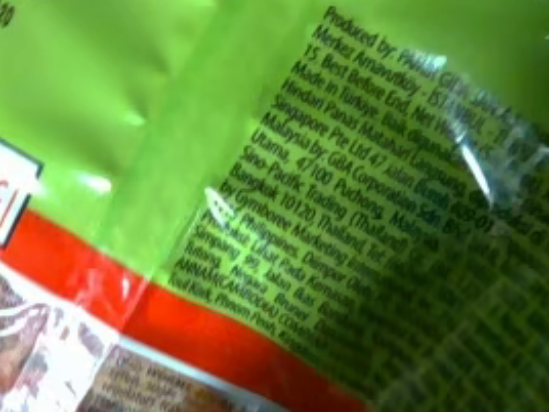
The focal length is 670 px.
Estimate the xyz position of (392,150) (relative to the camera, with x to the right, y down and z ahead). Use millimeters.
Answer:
(12, -6, 75)

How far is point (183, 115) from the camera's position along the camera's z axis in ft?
0.251

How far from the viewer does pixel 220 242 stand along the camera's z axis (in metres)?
0.079

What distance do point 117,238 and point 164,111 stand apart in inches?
0.66

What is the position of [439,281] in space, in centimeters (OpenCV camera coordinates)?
(1.8, 0.9, 7.7)

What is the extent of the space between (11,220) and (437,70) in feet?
0.175

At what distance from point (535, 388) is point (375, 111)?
3.5cm

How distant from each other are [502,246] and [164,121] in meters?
0.039

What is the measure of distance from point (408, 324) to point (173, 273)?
28mm

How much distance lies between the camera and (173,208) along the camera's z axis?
0.258 feet

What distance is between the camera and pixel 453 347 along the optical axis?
0.078m

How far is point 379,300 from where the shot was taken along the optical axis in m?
0.079

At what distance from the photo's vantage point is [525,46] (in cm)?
7.0

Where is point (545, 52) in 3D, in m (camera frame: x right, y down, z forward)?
(0.026, -0.015, 0.070)

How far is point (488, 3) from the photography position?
0.232 ft

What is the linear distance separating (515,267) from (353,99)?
0.025 metres

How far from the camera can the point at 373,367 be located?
3.22 inches

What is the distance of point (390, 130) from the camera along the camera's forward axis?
0.074 metres
